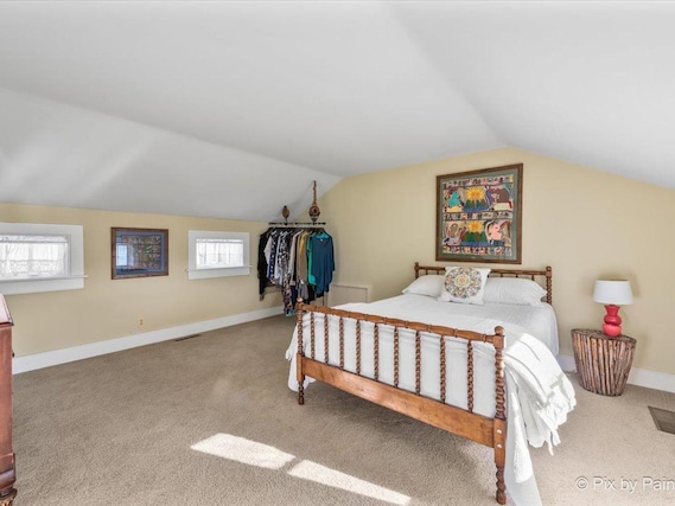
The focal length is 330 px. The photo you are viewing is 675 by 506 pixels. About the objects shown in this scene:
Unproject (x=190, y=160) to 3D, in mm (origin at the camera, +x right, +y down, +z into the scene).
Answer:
(-1619, -1019, 3653)

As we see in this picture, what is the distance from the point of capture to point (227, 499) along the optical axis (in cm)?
165

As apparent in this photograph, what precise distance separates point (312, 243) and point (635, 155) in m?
3.60

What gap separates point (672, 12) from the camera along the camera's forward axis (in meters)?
0.98

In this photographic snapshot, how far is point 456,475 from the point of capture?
183 centimetres

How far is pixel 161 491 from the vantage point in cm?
171

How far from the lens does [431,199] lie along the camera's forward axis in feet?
14.0

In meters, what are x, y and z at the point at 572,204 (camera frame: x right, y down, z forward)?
(2.32, -0.48, 3.33)

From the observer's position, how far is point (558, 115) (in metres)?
2.18

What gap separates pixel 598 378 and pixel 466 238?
5.89ft

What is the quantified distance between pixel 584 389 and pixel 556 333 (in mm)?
570

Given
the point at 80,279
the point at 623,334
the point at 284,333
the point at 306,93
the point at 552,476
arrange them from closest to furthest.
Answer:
the point at 552,476 → the point at 306,93 → the point at 623,334 → the point at 80,279 → the point at 284,333

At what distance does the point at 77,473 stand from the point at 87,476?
78 mm

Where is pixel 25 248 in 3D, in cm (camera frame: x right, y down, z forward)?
(-317, -5, 335)

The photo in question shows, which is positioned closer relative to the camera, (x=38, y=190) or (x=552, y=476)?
(x=552, y=476)

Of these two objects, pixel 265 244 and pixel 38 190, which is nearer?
pixel 38 190

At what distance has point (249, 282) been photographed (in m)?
5.45

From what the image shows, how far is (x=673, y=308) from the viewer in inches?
114

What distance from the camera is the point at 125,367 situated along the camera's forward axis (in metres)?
3.41

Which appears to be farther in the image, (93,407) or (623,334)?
(623,334)

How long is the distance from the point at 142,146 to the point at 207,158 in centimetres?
68

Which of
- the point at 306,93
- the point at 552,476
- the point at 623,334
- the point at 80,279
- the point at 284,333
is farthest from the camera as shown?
the point at 284,333

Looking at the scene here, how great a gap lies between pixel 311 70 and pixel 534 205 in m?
2.76
